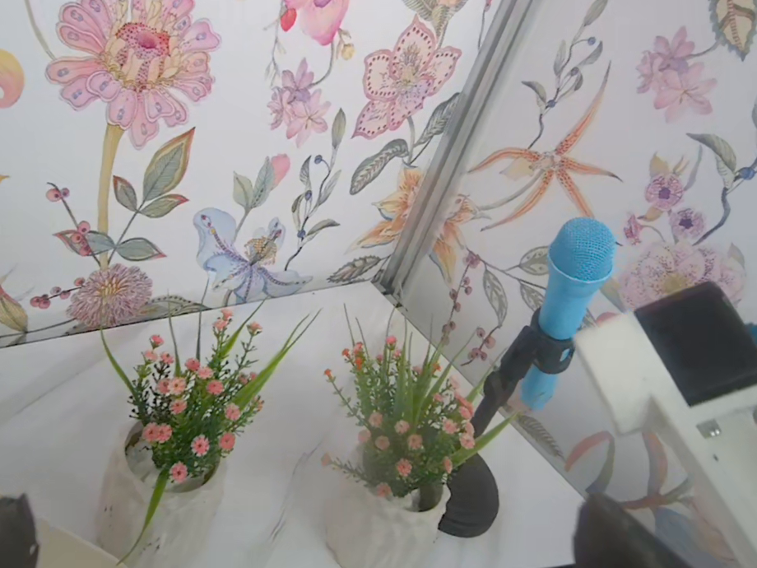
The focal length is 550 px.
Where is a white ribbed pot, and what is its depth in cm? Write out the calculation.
Location: (173, 542)
Endpoints: (102, 485), (208, 530)
Span in the image = √((208 - 102)² + (530 - 485)²) = 115 px
Real span ≈ 8.3 cm
Distance from the camera = focal length · real span / span in the image = 550 · 8.3 / 115 = 39.7 cm
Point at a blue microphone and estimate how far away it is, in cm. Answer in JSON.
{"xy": [584, 244], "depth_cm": 42.8}
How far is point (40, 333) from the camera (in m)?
0.568
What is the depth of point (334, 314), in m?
0.757
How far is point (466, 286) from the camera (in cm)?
82.1
